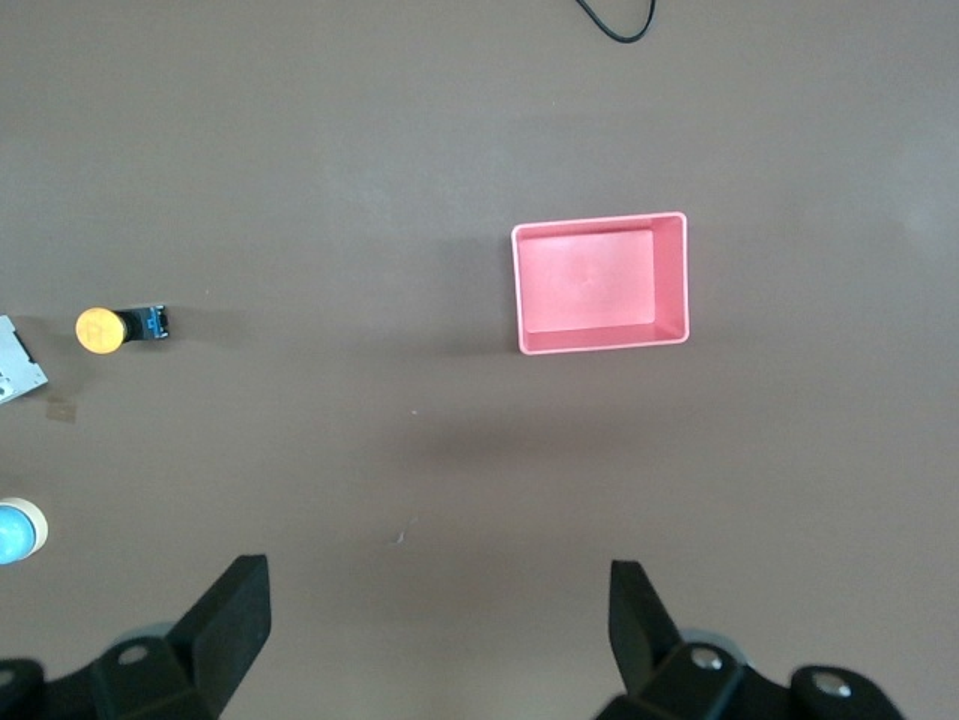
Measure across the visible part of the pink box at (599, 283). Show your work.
Actual size ≈ 15.4 cm
Opposite edges: (516, 290), (687, 277)
Size in the image = √((687 - 516)² + (290 - 277)²) = 171 px
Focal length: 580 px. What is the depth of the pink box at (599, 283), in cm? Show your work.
Depth = focal length · actual size / size in the image = 580 · 15.4 / 171 = 52.2 cm
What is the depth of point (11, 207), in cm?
54.1
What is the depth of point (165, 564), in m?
0.605
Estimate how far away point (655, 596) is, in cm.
13.0
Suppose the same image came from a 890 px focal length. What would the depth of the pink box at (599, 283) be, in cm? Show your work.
Depth = focal length · actual size / size in the image = 890 · 15.4 / 171 = 80.2 cm
